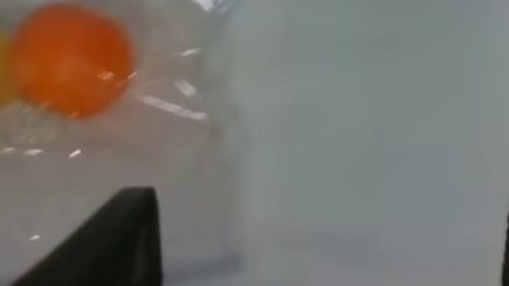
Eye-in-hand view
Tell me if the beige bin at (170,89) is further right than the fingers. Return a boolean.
I can't spot any beige bin.

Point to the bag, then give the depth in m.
(83,157), 0.466 meters

